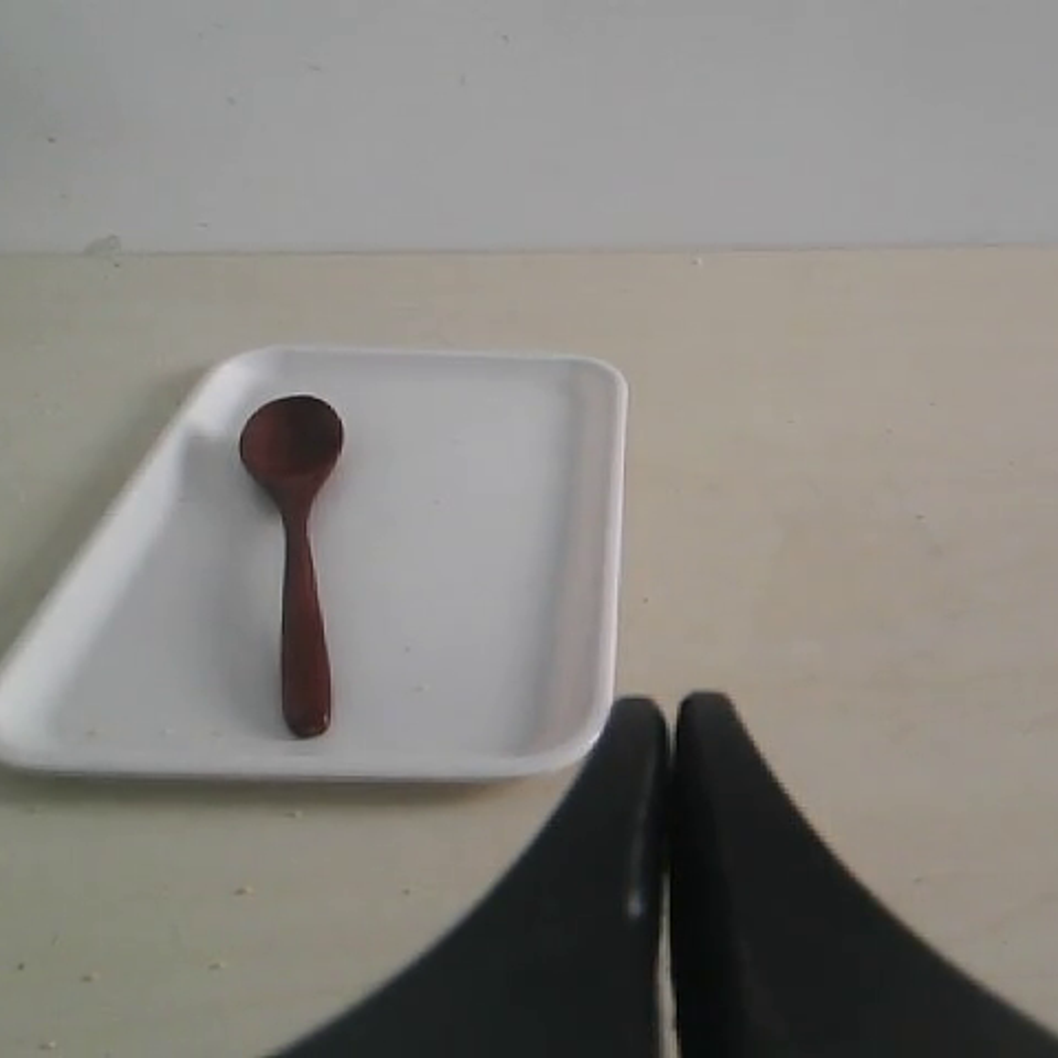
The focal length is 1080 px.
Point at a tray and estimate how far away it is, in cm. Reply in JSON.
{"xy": [488, 552], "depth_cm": 42.6}
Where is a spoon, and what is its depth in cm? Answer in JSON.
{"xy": [296, 552], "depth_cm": 41.4}
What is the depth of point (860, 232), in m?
0.683
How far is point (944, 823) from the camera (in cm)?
33.0
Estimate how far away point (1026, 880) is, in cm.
31.5
